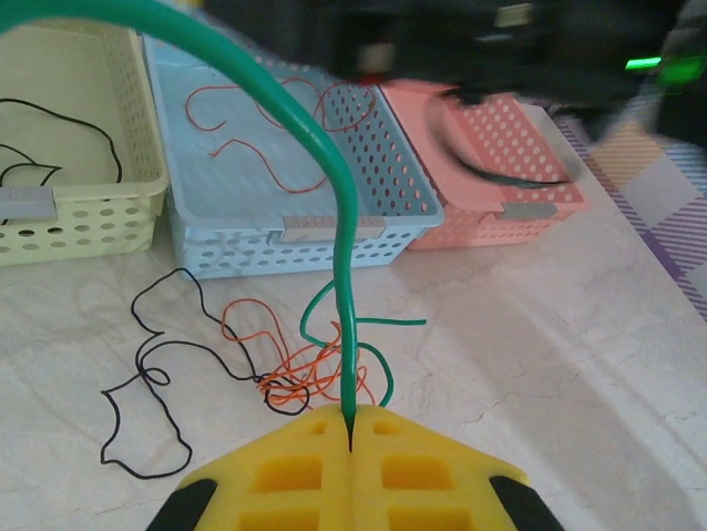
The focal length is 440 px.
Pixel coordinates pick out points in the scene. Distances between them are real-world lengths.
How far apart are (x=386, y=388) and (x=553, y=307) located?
0.806ft

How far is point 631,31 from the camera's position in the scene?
0.537 feet

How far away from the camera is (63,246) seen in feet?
0.92

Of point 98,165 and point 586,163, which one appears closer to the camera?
point 98,165

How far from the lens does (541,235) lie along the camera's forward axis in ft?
1.81

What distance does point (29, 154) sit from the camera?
12.89 inches

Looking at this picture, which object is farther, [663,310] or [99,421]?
[663,310]

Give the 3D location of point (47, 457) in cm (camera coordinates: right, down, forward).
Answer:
(-16.8, 10.5, 23.4)

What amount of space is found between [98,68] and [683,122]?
457 millimetres

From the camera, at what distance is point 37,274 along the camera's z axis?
11.20 inches

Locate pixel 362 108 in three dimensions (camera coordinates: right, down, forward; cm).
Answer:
(1.0, -16.1, 44.6)

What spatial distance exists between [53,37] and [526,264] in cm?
54.0

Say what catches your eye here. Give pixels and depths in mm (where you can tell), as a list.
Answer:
- blue basket (276,204): 400 mm
- green cable (346,190)

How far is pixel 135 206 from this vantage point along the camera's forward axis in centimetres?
27.1

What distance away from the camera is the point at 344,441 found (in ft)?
0.24

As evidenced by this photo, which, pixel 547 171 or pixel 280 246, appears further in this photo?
pixel 547 171

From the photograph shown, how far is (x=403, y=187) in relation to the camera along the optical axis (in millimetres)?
396

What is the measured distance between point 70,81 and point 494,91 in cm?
38.3
